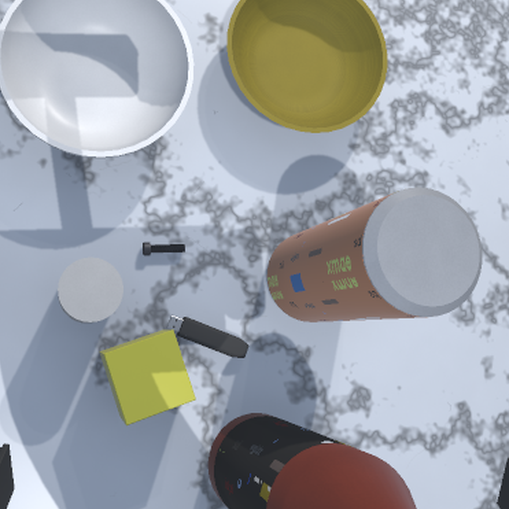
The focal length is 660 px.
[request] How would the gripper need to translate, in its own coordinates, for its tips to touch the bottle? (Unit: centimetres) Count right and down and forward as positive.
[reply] [+3.1, +7.6, +7.1]
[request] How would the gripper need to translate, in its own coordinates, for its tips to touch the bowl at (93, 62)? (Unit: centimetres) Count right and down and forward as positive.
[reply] [-8.0, -5.1, +27.7]
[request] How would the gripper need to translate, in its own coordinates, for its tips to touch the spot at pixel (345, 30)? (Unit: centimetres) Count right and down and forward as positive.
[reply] [+7.0, -6.6, +31.8]
